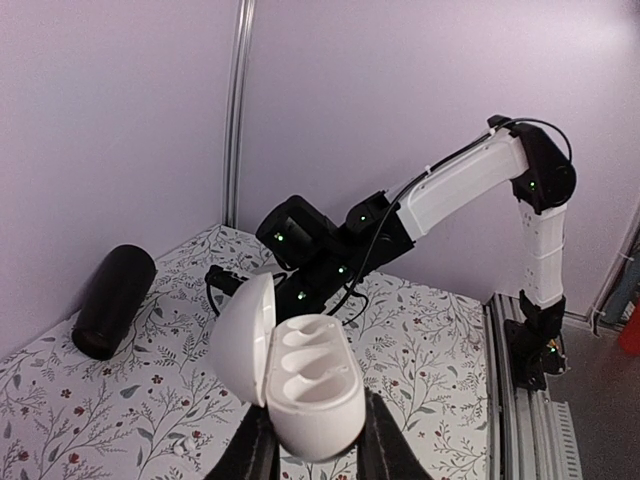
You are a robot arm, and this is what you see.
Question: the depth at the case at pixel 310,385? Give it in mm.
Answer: 76 mm

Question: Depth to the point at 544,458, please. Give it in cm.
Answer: 34.4 cm

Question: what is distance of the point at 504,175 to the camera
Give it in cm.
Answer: 36.0 cm

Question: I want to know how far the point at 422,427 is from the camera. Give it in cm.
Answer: 40.9 cm

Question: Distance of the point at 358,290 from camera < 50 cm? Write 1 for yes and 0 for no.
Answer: 0

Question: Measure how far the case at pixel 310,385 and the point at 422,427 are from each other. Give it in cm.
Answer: 43.3 cm

